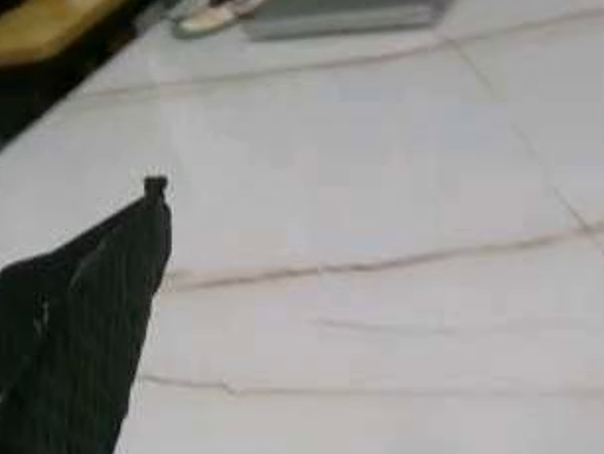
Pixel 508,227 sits 440 mm from the camera.
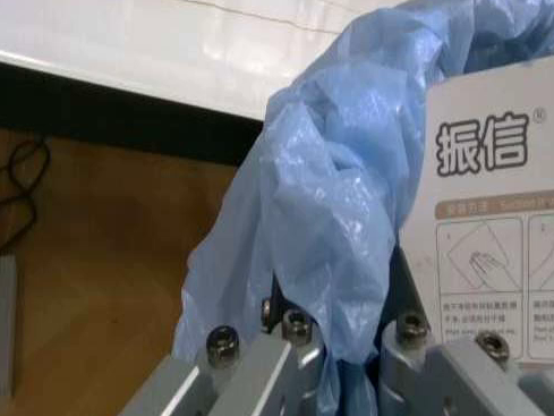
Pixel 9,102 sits 201 mm from the camera.
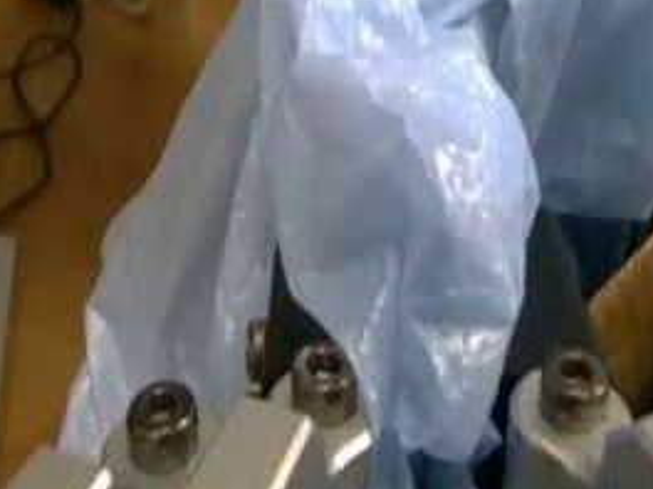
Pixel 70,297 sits 1037 mm from the camera.
